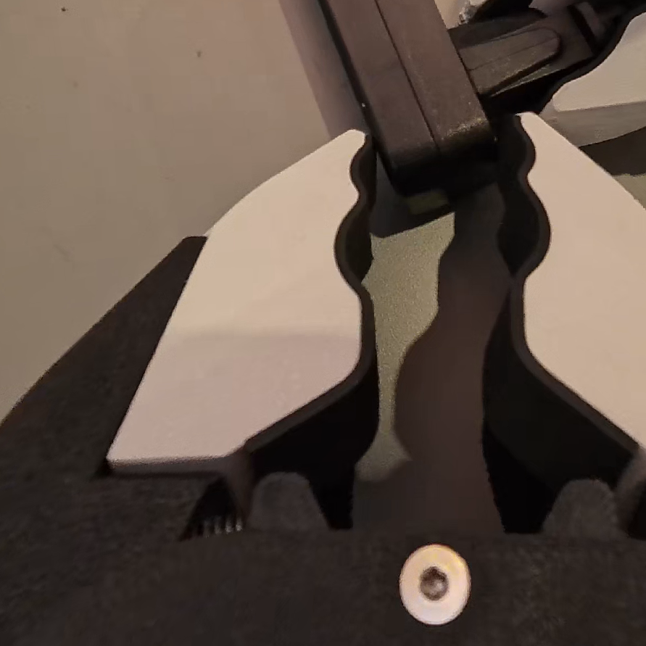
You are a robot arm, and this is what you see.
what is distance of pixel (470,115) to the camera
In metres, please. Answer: 0.112
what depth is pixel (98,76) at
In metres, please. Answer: 0.164
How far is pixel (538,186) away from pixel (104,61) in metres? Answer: 0.129
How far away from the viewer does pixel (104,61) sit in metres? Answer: 0.164
